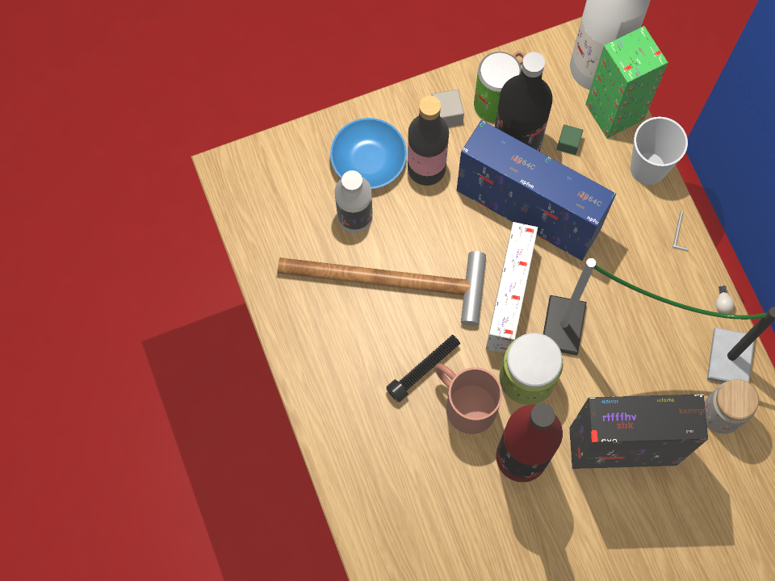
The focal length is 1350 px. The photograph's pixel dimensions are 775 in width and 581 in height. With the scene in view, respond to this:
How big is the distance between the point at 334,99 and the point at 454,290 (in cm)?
119.3

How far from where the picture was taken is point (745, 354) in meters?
2.000

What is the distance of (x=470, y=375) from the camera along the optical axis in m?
1.940

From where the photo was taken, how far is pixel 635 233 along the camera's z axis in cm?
207.2

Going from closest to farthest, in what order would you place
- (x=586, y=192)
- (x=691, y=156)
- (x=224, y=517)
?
(x=586, y=192), (x=224, y=517), (x=691, y=156)

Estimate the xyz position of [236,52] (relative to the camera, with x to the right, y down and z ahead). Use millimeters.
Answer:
(-354, -556, 3149)

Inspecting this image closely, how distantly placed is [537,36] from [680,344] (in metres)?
0.550

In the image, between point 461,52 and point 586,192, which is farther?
point 461,52

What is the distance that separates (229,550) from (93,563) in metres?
0.285

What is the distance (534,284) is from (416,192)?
234mm

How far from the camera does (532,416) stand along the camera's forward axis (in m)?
1.685

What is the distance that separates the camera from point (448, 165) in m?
2.108

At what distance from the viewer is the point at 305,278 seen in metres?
2.055

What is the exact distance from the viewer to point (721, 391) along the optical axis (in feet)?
6.213

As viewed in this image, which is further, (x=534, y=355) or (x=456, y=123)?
(x=456, y=123)

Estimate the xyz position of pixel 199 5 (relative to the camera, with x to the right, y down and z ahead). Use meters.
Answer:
(-0.444, -0.675, 3.185)

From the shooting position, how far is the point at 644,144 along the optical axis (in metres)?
2.081
